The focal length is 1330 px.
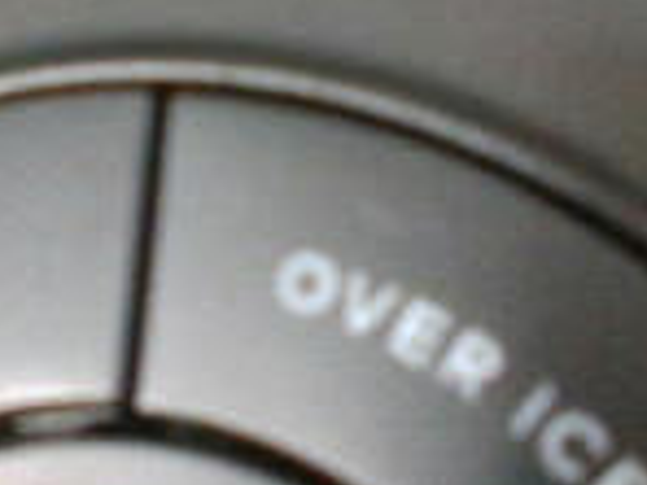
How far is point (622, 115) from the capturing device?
52mm

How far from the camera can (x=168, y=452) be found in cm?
5.2

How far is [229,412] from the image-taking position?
2.01 inches

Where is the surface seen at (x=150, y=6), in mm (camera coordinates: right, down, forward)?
(-7, -10, 55)

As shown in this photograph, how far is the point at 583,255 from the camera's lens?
1.97 inches

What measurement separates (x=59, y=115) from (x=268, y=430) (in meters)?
0.016

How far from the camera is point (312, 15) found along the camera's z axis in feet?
0.178

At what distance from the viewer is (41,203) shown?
0.054 m

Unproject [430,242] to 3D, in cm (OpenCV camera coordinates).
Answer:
(0.4, 0.0, 5.1)

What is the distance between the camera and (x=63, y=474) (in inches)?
2.05

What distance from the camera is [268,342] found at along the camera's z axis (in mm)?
51

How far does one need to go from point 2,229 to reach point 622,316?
0.080 ft

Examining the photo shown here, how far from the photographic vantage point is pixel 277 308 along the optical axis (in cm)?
5.1

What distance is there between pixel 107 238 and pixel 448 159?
0.014m

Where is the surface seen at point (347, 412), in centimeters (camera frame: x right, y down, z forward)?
(0.1, 0.6, 5.0)
